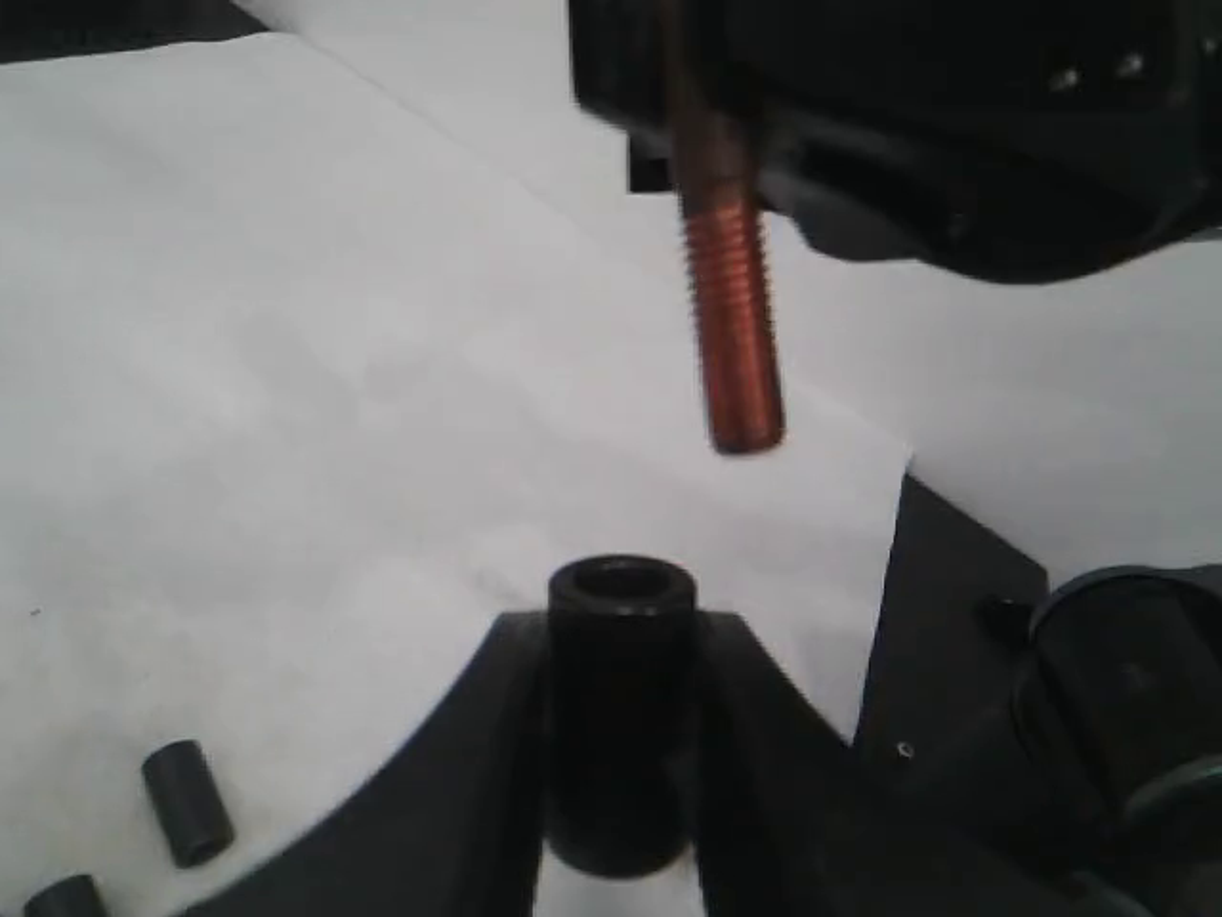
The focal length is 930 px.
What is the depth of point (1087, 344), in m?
0.61
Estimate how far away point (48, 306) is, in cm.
44.3
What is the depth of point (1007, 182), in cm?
11.9
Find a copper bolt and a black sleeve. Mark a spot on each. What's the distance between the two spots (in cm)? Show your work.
Copper bolt: pixel (736, 325), depth ≈ 9.9 cm
Black sleeve: pixel (621, 734), depth ≈ 10.3 cm
Difference in the image plane ≈ 4.6 cm
Depth difference = 10.3 - 9.9 = 0.4 cm
Distance = √(difference in the image plane² + depth difference²) = √(4.6² + 0.4²) = 4.6 cm
